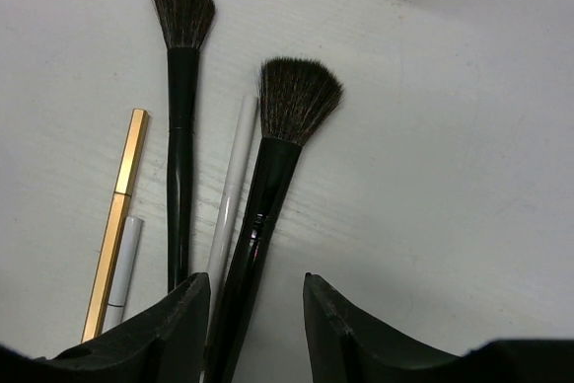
I need the black brush near (301, 92) at the gold pencil near (130, 163). Do I move it left or right in the picture?
A: left B: right
Answer: A
What horizontal direction, left or right, takes the white pencil near (229, 207) to the gold pencil near (130, 163) in this picture?
A: left B: right
Answer: A
On the screen, to get to the black brush near (301, 92), which vertical direction does the white pencil near (229, 207) need to take?
A: up B: down
Answer: A
